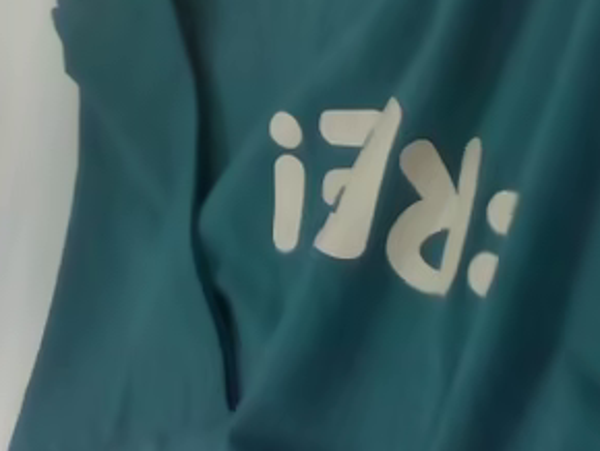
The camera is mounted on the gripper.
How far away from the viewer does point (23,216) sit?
About 0.66 metres.
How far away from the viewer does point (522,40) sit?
About 0.35 metres.
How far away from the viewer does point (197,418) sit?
About 0.48 metres.
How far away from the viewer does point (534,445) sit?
About 0.33 metres.
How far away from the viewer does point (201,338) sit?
About 0.48 metres.
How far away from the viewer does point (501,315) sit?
About 0.34 metres.
